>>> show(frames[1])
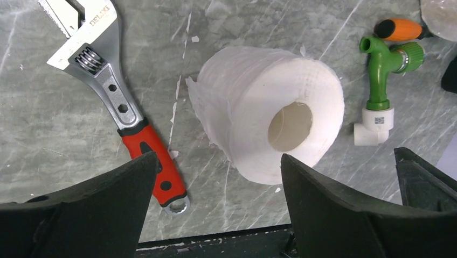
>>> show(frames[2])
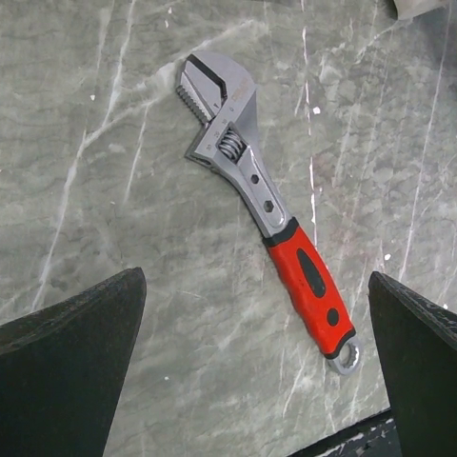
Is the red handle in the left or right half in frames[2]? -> right
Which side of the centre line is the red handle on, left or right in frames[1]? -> left
